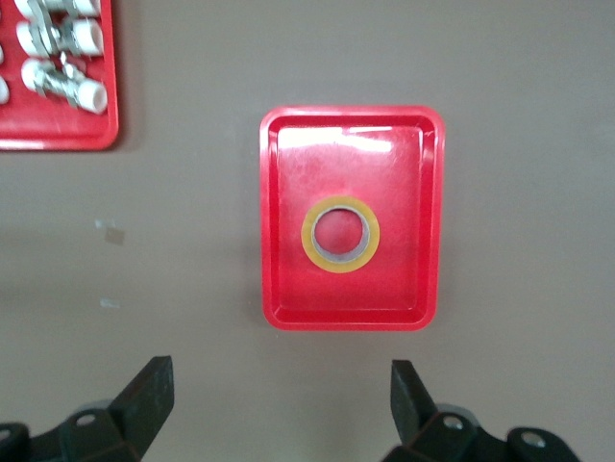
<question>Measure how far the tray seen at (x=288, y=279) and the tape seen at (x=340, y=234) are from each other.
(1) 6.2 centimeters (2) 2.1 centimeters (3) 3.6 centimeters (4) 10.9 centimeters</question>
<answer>4</answer>
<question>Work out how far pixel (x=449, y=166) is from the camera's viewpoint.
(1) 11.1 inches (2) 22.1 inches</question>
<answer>2</answer>
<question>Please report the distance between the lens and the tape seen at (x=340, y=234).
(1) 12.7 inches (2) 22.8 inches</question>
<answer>2</answer>
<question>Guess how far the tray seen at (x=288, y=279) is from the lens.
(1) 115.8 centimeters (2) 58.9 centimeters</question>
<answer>2</answer>
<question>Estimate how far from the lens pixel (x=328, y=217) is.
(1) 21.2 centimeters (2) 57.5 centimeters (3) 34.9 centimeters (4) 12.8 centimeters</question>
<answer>2</answer>
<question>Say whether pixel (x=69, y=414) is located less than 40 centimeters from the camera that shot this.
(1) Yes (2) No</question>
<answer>2</answer>
